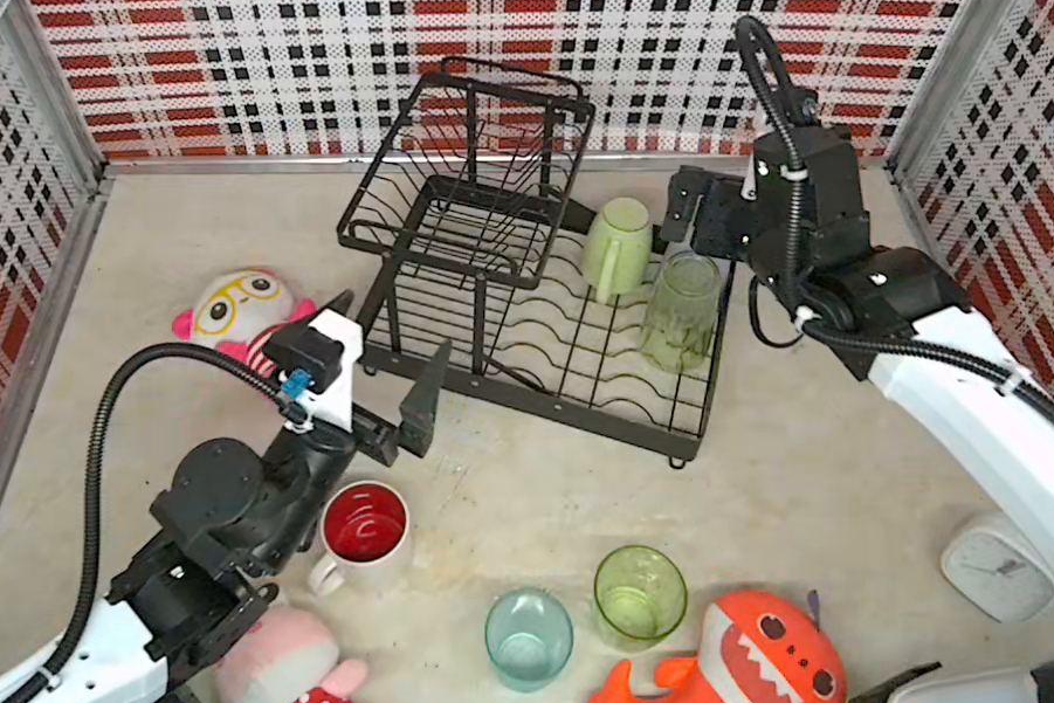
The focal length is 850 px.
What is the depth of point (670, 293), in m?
0.913
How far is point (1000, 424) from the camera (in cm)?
47.5
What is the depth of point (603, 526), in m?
0.898
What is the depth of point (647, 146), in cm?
127.7
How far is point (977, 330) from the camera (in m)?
0.518
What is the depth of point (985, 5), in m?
1.032
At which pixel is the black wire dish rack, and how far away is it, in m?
(479, 288), 0.823 m
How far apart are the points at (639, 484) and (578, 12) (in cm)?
59.0
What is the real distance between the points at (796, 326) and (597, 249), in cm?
45.1
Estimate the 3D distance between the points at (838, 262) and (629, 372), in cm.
45.6
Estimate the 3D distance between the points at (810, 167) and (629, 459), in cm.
48.4
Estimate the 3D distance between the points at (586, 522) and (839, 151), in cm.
50.3
